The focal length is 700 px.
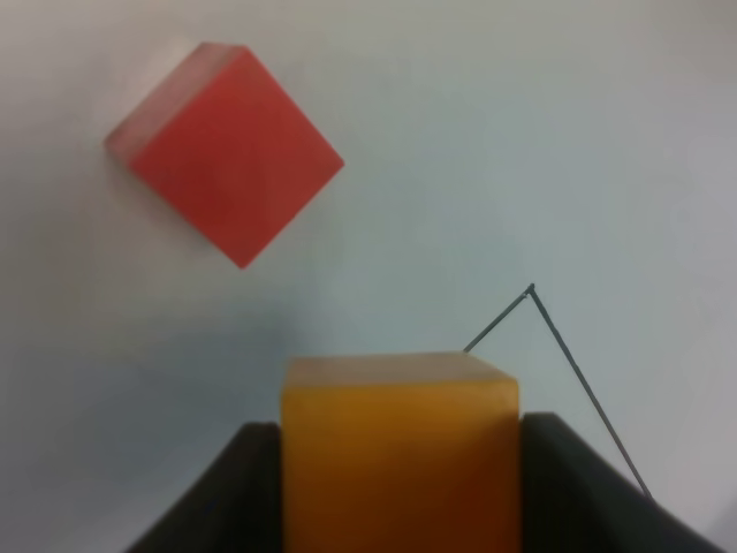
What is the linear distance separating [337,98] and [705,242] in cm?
20.3

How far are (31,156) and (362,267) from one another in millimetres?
110

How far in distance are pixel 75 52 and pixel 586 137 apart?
0.19 metres

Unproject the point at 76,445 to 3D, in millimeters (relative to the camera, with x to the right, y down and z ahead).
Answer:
(-92, 52, 220)

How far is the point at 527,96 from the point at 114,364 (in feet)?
0.56

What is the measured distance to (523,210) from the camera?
27.5 centimetres

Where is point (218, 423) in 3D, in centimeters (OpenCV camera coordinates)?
(-5.2, 5.0, 24.2)

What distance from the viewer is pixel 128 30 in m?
0.19

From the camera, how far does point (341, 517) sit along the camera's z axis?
121 millimetres

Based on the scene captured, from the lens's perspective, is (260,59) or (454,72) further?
(454,72)

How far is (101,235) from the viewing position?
20.4 centimetres

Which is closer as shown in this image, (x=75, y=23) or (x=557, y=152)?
(x=75, y=23)

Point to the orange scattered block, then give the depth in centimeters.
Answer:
[396, 449], 12.2 centimeters

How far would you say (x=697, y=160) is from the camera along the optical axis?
1.023 ft

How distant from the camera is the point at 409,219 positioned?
252 mm

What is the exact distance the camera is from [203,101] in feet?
0.54

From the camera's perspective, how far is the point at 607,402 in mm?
337

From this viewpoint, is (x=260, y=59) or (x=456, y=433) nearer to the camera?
(x=456, y=433)
